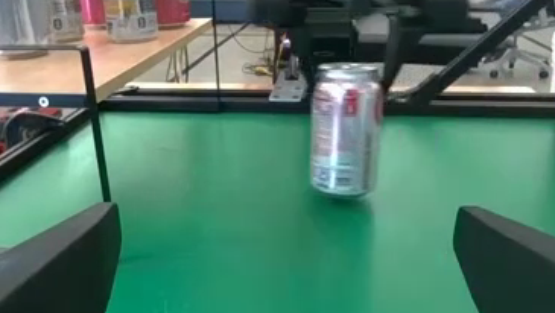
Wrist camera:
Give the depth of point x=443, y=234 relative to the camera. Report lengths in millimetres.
About 440 mm
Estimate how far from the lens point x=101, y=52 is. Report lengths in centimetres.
About 47.1 cm
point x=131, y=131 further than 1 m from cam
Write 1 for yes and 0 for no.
0
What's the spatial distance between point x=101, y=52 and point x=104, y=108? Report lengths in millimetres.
About 327 mm
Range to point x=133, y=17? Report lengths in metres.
About 0.495 m
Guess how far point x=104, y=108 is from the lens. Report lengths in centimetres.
About 77.9 cm
